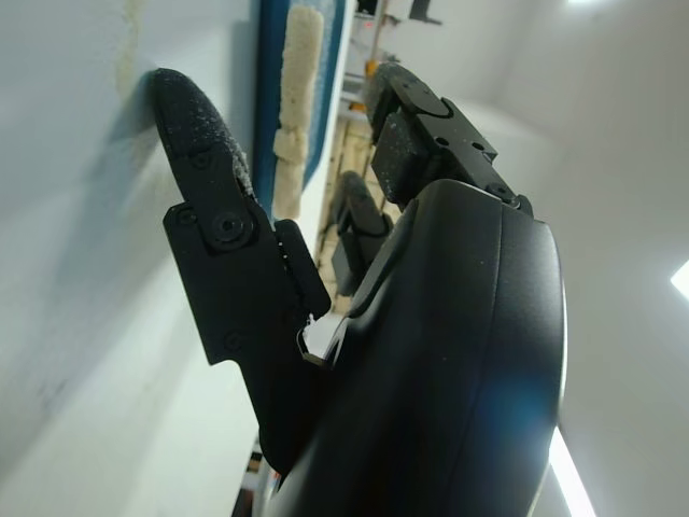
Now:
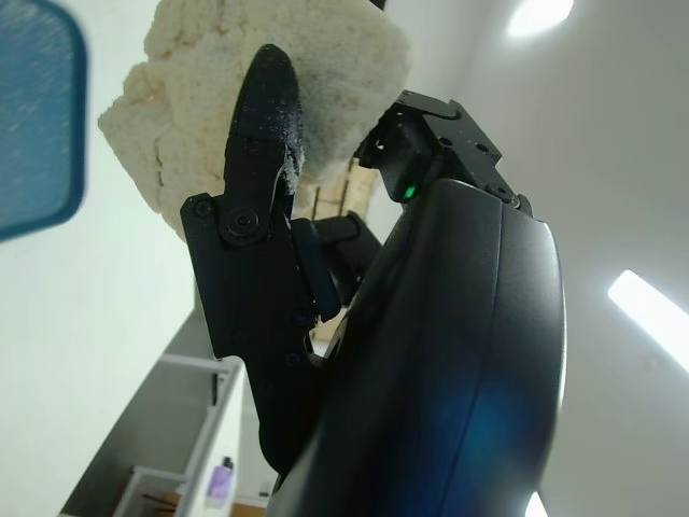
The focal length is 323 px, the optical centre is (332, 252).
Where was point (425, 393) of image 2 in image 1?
on the gripper
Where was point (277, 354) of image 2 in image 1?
on the gripper
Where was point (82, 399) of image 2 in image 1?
hidden
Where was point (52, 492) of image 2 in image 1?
hidden
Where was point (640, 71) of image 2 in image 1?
out of view
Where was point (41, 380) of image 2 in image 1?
hidden
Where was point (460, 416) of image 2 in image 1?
on the gripper
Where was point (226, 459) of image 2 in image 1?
hidden
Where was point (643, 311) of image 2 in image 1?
out of view
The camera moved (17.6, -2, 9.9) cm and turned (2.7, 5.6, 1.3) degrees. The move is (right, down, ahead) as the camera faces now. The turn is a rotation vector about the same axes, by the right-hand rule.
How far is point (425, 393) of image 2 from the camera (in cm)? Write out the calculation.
Match in image 1: it moves with the camera, so can't triangulate
Depth ≈ 5.4 cm
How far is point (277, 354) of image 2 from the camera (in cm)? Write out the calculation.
Match in image 1: it moves with the camera, so can't triangulate
Depth ≈ 7.4 cm
